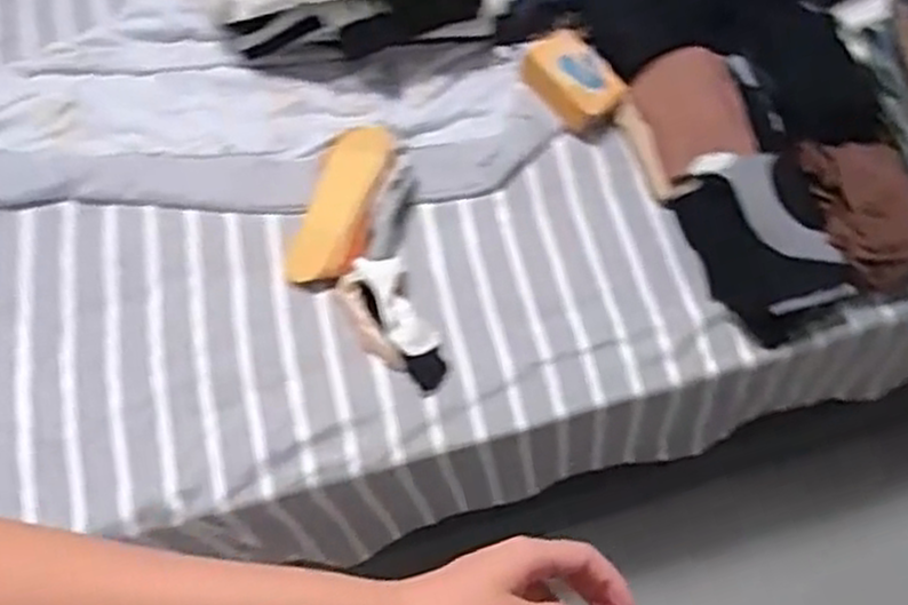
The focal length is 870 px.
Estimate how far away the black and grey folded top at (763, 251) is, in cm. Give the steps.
Edges: (706, 156), (801, 336)
Real size ≈ 22.9 cm
Apparent size = √((801 - 706)² + (336 - 156)²) = 204 px
Depth = focal length × real size / apparent size = 870 × 22.9 / 204 = 97.7 cm
